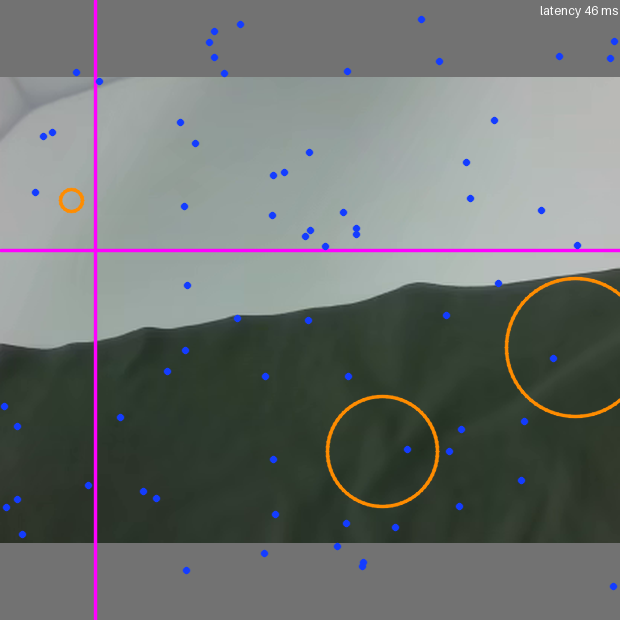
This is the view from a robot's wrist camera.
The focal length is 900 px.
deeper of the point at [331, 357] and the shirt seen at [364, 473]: point at [331, 357]
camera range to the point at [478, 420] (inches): 16.1
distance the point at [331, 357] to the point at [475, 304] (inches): 3.1
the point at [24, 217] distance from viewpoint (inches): 34.1
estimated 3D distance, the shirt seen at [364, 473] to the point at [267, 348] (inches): 5.0
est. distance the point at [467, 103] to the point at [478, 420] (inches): 12.9
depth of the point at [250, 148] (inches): 30.1
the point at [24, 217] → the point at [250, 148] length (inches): 9.9
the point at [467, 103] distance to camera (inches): 26.2
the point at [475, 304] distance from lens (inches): 18.6
